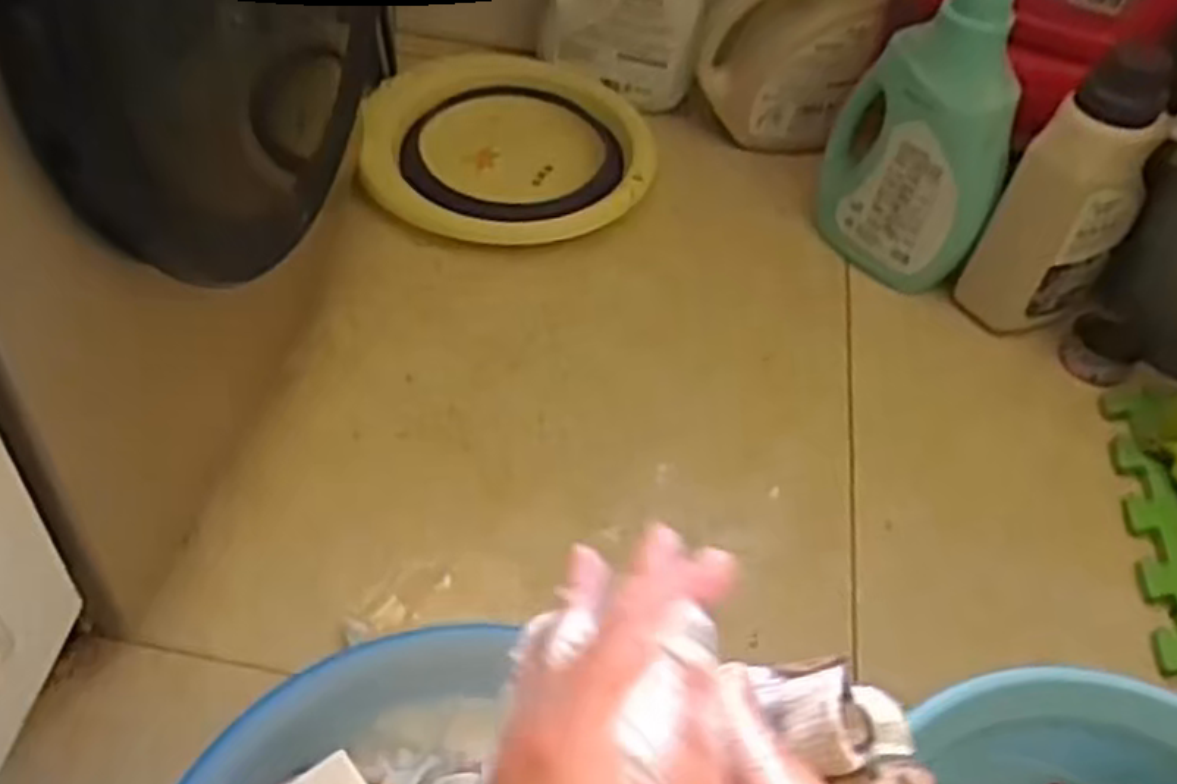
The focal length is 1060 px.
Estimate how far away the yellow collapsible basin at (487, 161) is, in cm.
116.6
